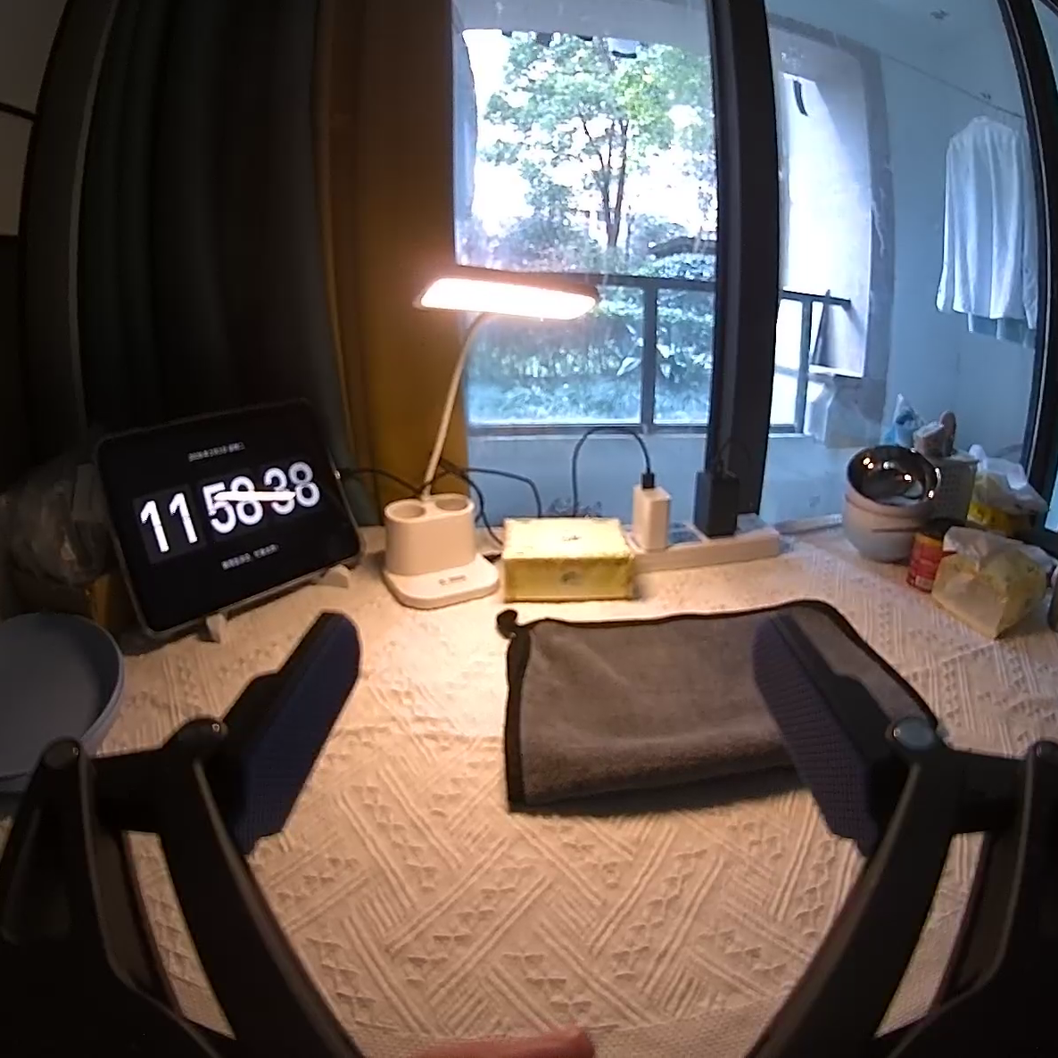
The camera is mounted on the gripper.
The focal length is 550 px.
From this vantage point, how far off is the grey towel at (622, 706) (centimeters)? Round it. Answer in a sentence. From the viewpoint of this photo, the grey towel at (622, 706) is 34 centimeters away.
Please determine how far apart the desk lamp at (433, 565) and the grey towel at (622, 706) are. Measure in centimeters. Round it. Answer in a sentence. The actual distance between the desk lamp at (433, 565) and the grey towel at (622, 706) is close to 24 centimeters.
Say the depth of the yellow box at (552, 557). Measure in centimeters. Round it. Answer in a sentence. The depth of the yellow box at (552, 557) is 48 centimeters.
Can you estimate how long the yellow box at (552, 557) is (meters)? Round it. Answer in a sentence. From one end to the other, the yellow box at (552, 557) is roughly 0.12 meters.
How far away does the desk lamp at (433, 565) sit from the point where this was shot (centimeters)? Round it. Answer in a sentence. Along the camera's viewing axis, the desk lamp at (433, 565) is 51 centimeters out.
